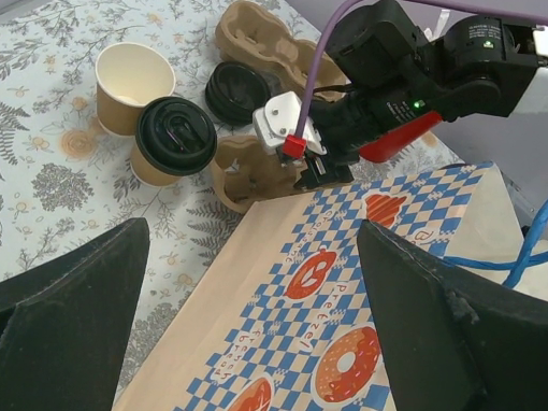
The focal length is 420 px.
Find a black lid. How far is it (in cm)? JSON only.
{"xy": [175, 131], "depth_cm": 43.6}
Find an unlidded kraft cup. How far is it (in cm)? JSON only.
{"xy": [134, 74], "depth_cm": 48.1}
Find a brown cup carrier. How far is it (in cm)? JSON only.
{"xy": [249, 23], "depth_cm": 66.1}
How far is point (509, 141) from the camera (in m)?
0.81
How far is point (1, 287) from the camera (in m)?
0.09
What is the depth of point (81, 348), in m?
0.09
